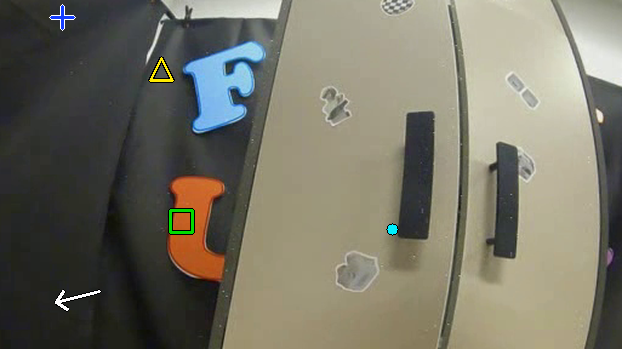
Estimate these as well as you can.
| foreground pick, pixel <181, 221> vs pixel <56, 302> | pixel <56, 302> |
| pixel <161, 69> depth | 1.126 meters |
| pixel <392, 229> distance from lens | 0.381 meters |
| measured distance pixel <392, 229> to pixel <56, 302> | 0.819 meters |
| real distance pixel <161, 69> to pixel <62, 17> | 0.405 meters |
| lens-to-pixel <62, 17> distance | 0.754 meters |
